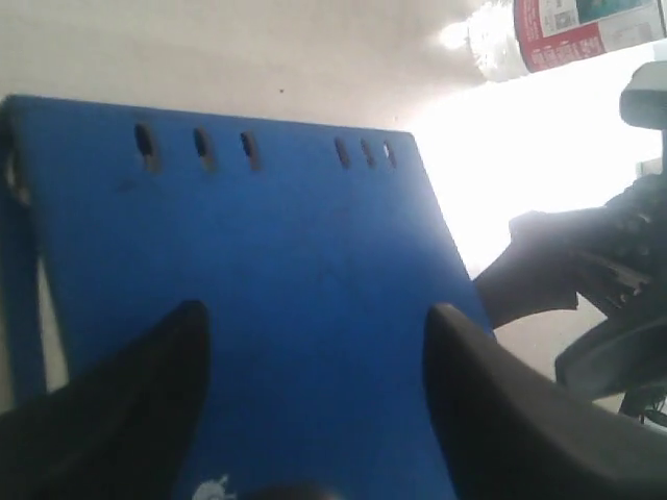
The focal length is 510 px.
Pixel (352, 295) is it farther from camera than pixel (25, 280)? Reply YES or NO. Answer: YES
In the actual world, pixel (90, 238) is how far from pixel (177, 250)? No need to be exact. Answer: Somewhere around 21 millimetres.
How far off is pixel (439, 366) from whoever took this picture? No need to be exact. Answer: Roughly 112 millimetres.
